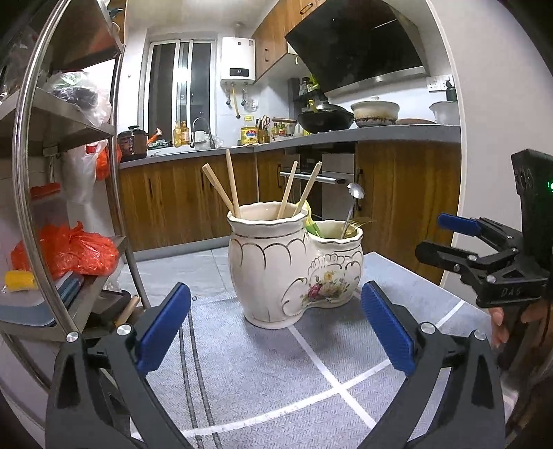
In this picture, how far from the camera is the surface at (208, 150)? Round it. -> About 1.46 meters from the camera.
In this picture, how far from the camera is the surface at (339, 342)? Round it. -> About 0.20 meters from the camera.
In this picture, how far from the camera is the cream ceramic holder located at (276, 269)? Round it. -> About 0.19 meters from the camera.
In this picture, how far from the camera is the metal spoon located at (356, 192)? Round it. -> About 0.28 meters from the camera.
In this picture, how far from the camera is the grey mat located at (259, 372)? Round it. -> About 0.17 meters from the camera.
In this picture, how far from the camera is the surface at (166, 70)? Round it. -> About 1.59 meters from the camera.
